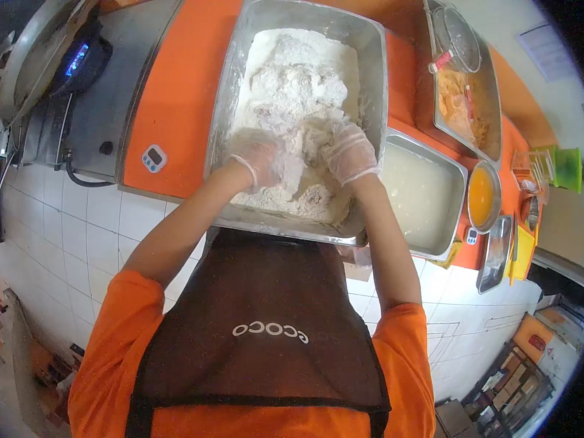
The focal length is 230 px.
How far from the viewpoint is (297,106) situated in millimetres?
456

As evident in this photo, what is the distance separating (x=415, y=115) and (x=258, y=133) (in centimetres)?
48.0

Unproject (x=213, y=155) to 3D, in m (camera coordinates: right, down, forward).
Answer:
(-0.138, -0.114, 0.370)

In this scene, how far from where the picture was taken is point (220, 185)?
33.2cm

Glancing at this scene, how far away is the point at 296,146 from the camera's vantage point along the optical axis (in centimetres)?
45.3

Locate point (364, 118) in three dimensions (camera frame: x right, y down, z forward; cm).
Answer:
(17.3, -22.8, 45.9)

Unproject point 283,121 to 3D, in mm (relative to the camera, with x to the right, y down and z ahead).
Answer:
(-15, -214, 461)

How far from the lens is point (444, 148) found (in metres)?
0.546

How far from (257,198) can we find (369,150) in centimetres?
25.5

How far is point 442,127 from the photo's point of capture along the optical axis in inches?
16.46

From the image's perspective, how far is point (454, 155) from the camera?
549 mm

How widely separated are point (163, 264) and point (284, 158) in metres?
0.297

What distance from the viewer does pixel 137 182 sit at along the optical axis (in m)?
0.497

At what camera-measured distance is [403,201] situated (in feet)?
1.728

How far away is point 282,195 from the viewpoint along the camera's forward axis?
0.481m
